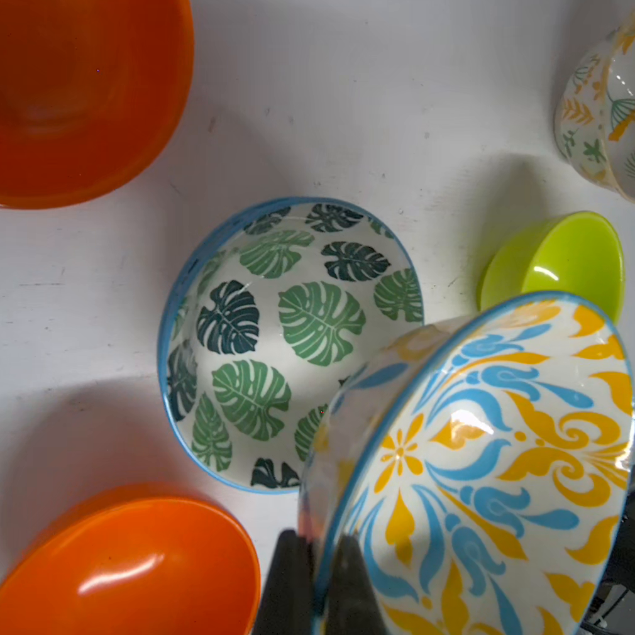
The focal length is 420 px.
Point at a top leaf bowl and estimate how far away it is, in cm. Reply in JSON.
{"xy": [297, 291], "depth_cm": 22.2}
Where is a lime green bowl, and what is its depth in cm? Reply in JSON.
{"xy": [565, 254], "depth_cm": 29.6}
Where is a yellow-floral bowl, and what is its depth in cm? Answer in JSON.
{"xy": [469, 461], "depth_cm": 15.6}
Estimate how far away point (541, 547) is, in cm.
14.4
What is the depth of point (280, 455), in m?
0.201
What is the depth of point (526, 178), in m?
0.318
